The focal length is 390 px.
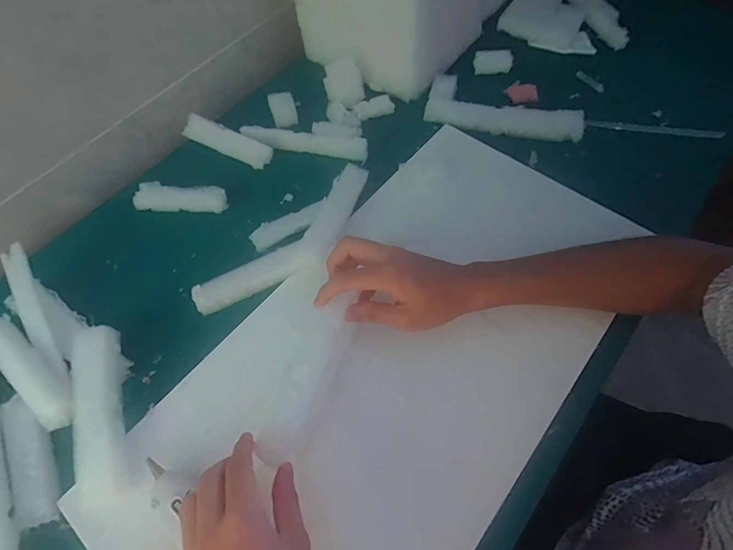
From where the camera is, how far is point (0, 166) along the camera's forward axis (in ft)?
1.45

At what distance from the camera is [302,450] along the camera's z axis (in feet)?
1.18

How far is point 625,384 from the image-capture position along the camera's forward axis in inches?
44.98

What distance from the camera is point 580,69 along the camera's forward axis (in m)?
0.58

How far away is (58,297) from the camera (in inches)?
17.09

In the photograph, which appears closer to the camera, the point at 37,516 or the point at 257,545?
the point at 257,545

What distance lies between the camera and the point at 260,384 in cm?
38.9

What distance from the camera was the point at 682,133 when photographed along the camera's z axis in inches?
20.40

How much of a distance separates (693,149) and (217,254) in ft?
2.21

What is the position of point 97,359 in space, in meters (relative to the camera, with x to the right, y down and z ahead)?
(-0.257, 0.081, 0.369)

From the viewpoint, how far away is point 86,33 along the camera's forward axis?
1.433 feet

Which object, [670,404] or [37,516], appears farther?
[670,404]

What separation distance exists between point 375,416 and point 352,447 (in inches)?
1.34

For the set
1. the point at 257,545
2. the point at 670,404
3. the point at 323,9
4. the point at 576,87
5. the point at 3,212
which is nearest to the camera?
the point at 257,545

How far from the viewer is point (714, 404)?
3.420 feet

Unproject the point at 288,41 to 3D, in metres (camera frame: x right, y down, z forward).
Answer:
(-0.119, -0.359, 0.596)

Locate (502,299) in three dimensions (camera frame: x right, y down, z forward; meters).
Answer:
(0.131, 0.024, 0.371)

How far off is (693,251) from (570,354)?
146 millimetres

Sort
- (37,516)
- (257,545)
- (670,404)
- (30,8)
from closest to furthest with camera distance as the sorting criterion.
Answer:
(257,545)
(37,516)
(30,8)
(670,404)

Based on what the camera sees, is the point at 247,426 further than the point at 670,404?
No

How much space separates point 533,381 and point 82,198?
1.972ft

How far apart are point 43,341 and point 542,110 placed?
0.64 metres

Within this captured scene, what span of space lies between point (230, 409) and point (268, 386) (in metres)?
0.04
